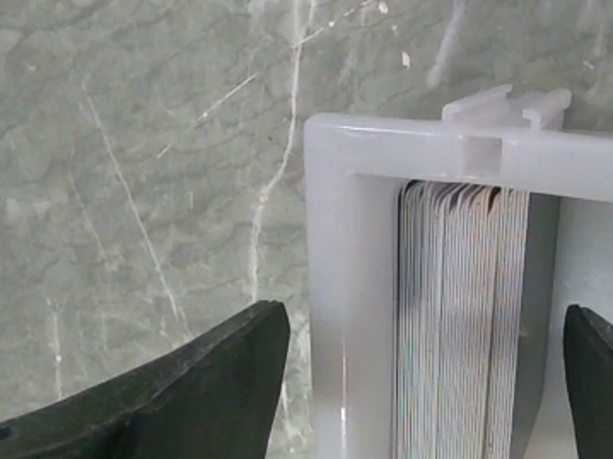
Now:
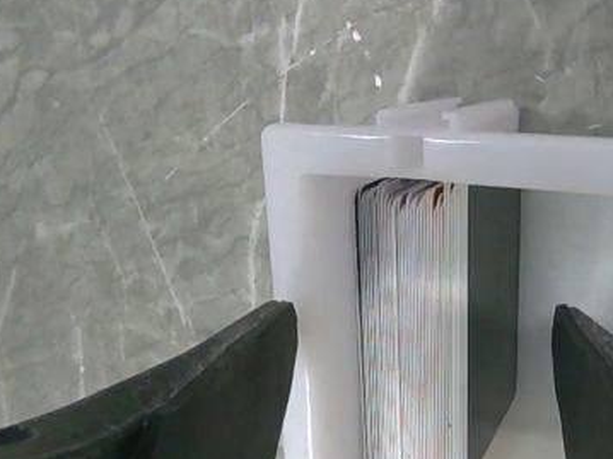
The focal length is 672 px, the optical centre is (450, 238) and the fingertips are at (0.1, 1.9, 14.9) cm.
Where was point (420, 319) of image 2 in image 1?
[463, 330]
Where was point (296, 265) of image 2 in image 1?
[338, 268]
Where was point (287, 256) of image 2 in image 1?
[328, 258]
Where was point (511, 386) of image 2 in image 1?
[537, 393]
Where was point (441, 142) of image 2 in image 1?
[514, 144]
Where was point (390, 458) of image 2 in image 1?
out of view
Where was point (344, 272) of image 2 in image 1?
[383, 276]
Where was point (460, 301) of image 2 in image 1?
[510, 313]
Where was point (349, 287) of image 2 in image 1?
[387, 292]
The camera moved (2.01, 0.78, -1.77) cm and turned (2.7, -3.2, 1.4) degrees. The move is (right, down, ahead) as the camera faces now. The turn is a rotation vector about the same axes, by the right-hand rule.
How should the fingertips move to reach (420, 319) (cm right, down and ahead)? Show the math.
In image 1: (463, 330)
Lens distortion: small
Without the rotation = (463, 330) rotated by (-2.7, 3.2, -1.4) degrees = (504, 362)
Shift in x = 504 − 420 = 84 px
Pixels from centre = 504 − 450 = 54 px
Depth = (focal length × move right − pixels from centre × move ahead) ÷ shift = (672 × 2.01 − 54 × (-1.77)) ÷ 84 = (1350.72 − (-95.58)) ÷ 84 = 1446.3 ÷ 84 = 17.2 cm
Right of the camera = (x − centre x) × depth ÷ focal length = (420 − 450) × 17.2 ÷ 672 = -0.8 cm
Down from the camera = (y − centre y) × depth ÷ focal length = (319 − 238) × 17.2 ÷ 672 = 2.1 cm
Offset = (right, down, depth) − fingertips = (-0.8, 2.1, 17.2) − (0.1, 1.9, 14.9) = (-0.9, 0.2, 2.3) cm
Between the fingers? no
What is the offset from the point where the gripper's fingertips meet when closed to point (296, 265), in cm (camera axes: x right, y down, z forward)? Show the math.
In image 1: (338, 268)
Lens distortion: small
Without the rotation = (338, 268) rotated by (-2.7, 3.2, -1.4) degrees = (377, 302)
Shift in x = 377 − 296 = 81 px
Pixels from centre = 377 − 450 = -73 px
Depth = (focal length × move right − pixels from centre × move ahead) ÷ shift = (672 × 2.01 − (-73) × (-1.77)) ÷ 81 = (1350.72 − 129.21) ÷ 81 = 1221.51 ÷ 81 = 15.1 cm
Right of the camera = (x − centre x) × depth ÷ focal length = (296 − 450) × 15.1 ÷ 672 = -3.5 cm
Down from the camera = (y − centre y) × depth ÷ focal length = (265 − 238) × 15.1 ÷ 672 = 0.6 cm
Offset = (right, down, depth) − fingertips = (-3.5, 0.6, 15.1) − (0.1, 1.9, 14.9) = (-3.6, -1.3, 0.2) cm
Between the fingers? maybe
